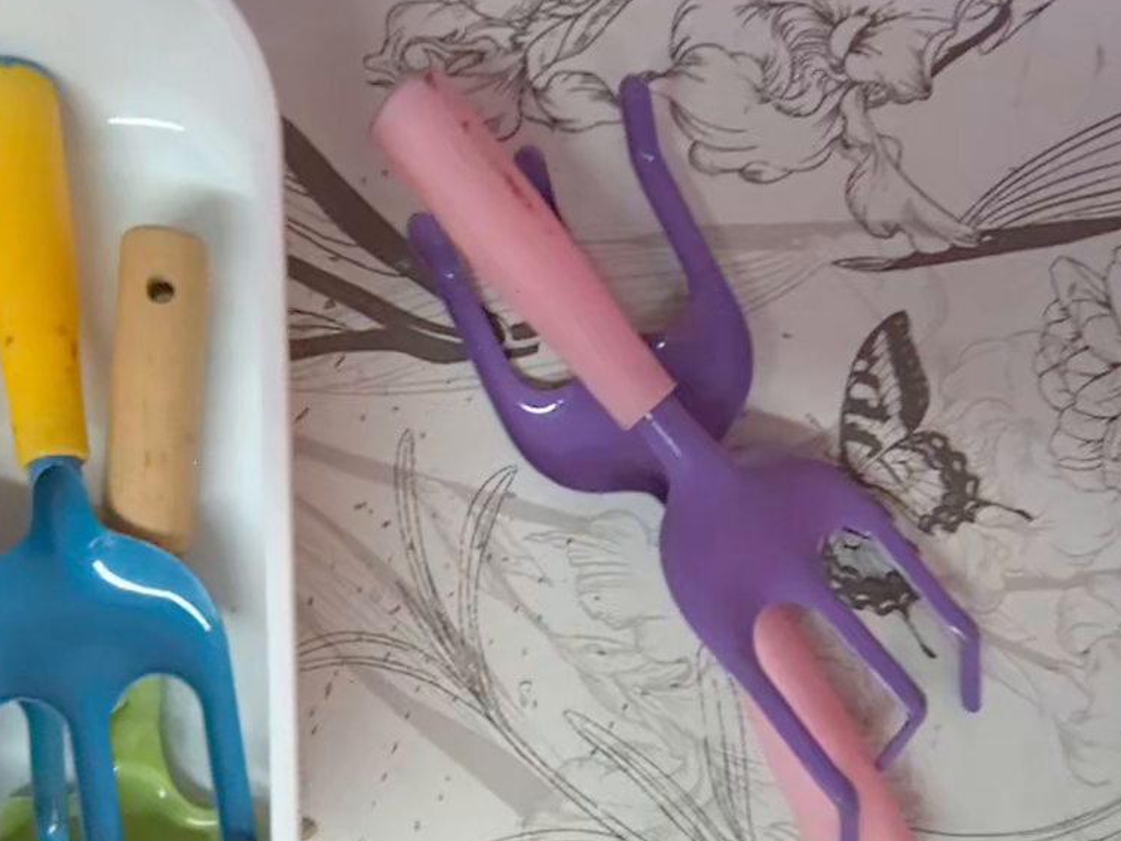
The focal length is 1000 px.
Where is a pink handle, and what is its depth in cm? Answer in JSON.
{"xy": [434, 137], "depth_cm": 25.1}
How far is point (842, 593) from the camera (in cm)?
27.8
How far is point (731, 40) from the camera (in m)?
0.288
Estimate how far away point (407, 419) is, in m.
0.282
